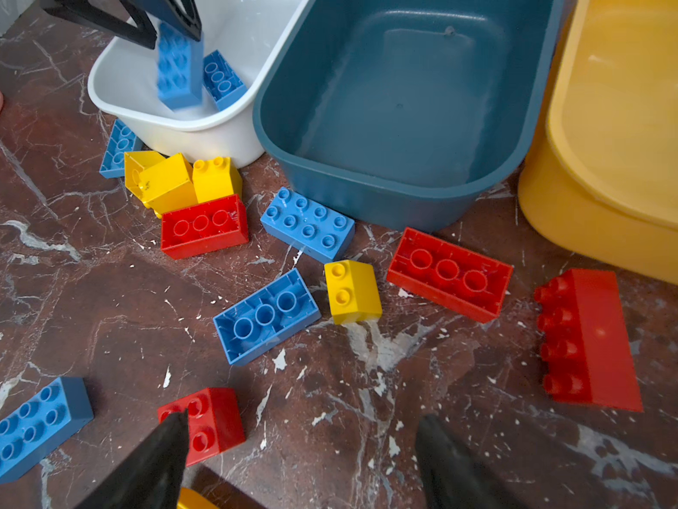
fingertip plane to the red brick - 4.1 cm
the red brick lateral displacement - left: 4.9 cm
